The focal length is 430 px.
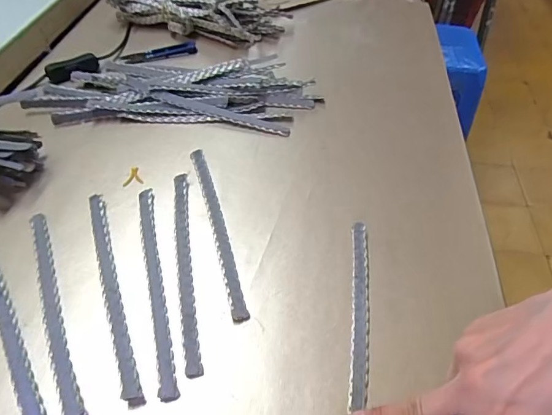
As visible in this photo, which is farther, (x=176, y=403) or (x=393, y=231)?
(x=393, y=231)

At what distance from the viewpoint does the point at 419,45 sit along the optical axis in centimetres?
61.5

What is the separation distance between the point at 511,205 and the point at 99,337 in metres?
1.419

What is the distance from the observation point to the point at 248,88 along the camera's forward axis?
49.3 centimetres

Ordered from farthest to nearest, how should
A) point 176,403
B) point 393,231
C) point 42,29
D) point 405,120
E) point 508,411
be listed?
1. point 42,29
2. point 405,120
3. point 393,231
4. point 176,403
5. point 508,411

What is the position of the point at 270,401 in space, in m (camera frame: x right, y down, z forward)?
(-0.004, 0.129, 0.285)

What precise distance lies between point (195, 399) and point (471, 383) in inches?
6.78

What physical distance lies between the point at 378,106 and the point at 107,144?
0.314 metres

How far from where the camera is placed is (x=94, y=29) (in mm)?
623

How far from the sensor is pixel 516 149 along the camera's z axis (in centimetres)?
156.0

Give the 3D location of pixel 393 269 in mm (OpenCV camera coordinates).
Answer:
(98, 52, 358)

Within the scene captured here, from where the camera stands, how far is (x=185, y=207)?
0.389 meters

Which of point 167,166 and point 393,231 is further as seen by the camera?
point 167,166

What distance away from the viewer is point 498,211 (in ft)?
4.543

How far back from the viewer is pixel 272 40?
60.4 cm

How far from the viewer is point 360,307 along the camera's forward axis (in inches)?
12.83

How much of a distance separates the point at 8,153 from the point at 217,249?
0.210 metres

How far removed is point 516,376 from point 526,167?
1.539 meters

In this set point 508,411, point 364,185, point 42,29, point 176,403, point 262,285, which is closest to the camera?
point 508,411

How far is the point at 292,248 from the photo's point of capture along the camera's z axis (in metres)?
0.367

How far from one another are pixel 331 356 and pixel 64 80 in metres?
0.442

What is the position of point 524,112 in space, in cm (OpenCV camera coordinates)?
(98.0, -37.7, 168.8)
